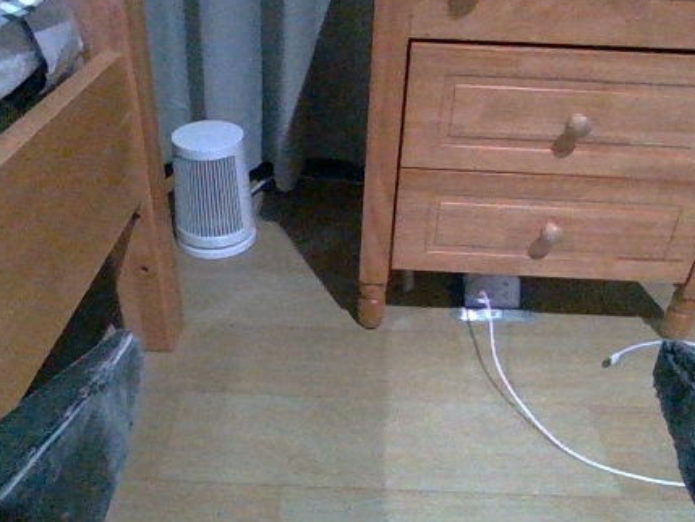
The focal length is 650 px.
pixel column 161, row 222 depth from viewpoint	30.0 inches.
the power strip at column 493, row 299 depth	37.3 inches.
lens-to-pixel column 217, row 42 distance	40.3 inches.
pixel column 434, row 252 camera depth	33.0 inches.
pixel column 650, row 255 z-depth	32.2 inches.
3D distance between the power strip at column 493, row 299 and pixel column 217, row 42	23.3 inches.
